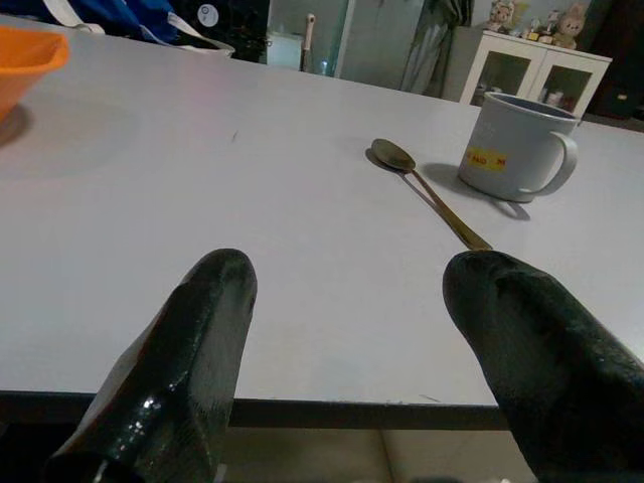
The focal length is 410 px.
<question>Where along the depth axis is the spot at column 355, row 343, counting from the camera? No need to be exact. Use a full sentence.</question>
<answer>The spot at column 355, row 343 has a depth from the camera of 7in.</answer>
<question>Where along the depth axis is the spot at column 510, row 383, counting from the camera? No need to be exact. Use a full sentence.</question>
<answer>The spot at column 510, row 383 has a depth from the camera of 3in.</answer>
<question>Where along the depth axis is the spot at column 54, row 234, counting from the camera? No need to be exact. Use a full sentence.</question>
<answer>The spot at column 54, row 234 has a depth from the camera of 8in.</answer>
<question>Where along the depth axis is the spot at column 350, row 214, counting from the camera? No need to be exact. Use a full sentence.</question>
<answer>The spot at column 350, row 214 has a depth from the camera of 11in.</answer>
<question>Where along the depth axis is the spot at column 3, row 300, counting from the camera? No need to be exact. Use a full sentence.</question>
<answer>The spot at column 3, row 300 has a depth from the camera of 6in.</answer>
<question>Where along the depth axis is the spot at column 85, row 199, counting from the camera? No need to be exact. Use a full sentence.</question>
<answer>The spot at column 85, row 199 has a depth from the camera of 9in.</answer>
